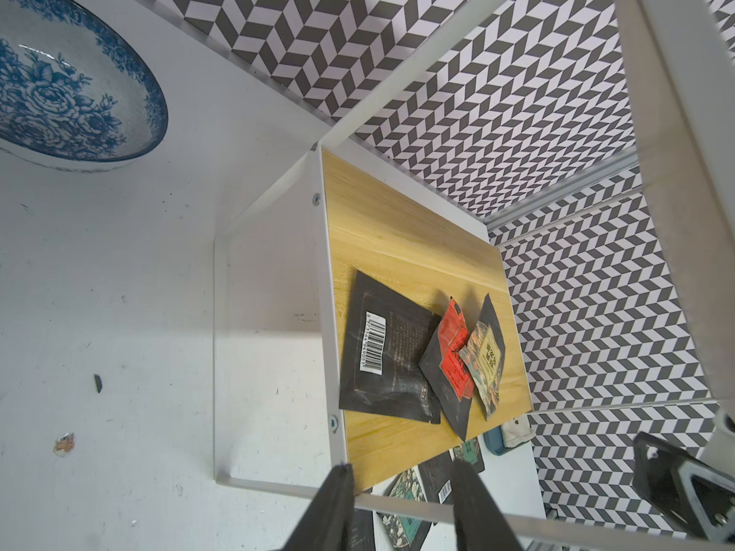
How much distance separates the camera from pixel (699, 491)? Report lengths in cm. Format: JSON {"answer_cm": 27}
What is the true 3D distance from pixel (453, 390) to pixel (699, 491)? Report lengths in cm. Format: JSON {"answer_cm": 29}
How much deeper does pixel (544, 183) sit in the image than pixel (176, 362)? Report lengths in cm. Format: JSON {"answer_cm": 49}
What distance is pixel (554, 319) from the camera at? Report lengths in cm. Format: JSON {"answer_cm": 76}
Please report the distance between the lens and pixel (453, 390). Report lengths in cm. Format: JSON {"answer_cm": 23}
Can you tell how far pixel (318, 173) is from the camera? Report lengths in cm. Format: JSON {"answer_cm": 20}
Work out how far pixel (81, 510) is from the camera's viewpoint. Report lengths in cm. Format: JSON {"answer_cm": 20}
